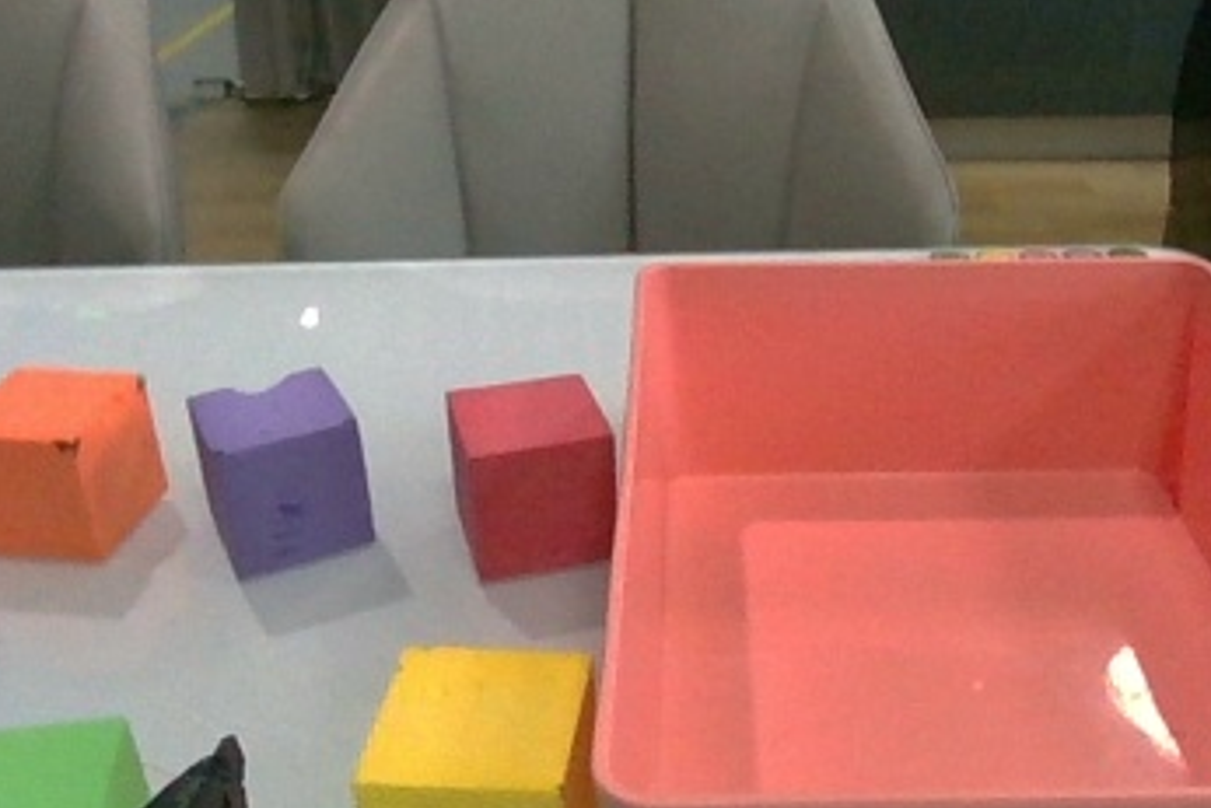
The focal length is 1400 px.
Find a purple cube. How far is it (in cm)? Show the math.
Pixel: (281, 452)
Opposite edges: (266, 390), (304, 560)
Size in the image = sqrt((304 - 266)^2 + (560 - 390)^2) = 174 px
Actual size ≈ 7.3 cm
Distance from the camera = focal length * actual size / size in the image = 1400 * 7.3 / 174 = 58.7 cm
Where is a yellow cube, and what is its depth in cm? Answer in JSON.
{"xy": [477, 795], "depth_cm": 38.2}
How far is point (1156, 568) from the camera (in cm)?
57.2
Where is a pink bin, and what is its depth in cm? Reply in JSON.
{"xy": [1037, 638], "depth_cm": 53.6}
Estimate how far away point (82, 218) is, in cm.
103.8
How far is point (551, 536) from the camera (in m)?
0.571
